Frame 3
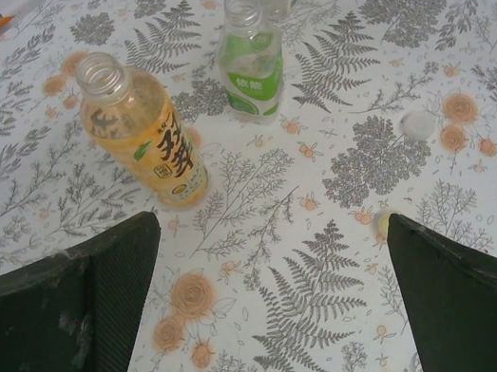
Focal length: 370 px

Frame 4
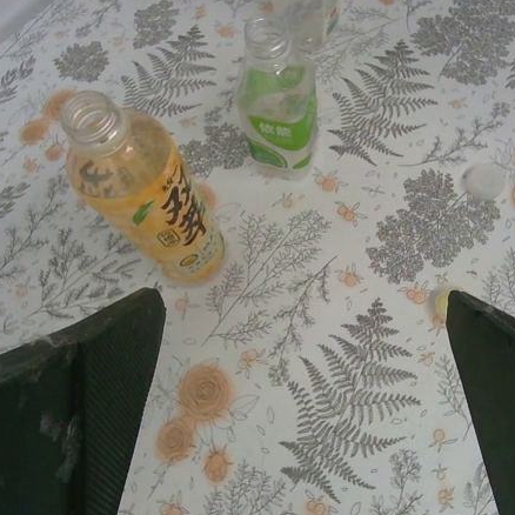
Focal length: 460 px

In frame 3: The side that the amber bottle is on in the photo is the left.
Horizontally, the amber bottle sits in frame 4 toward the left.
